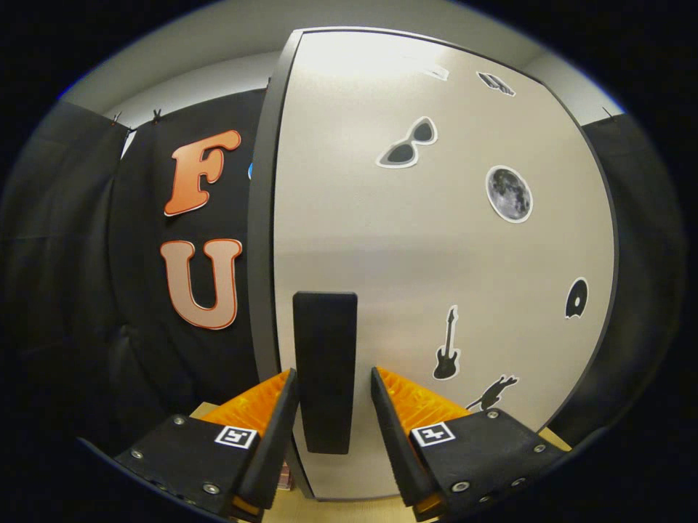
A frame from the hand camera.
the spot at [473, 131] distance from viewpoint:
5.9 inches
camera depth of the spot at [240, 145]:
25.4 inches
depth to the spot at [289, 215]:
5.8 inches
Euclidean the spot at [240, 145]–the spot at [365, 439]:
35.5 inches
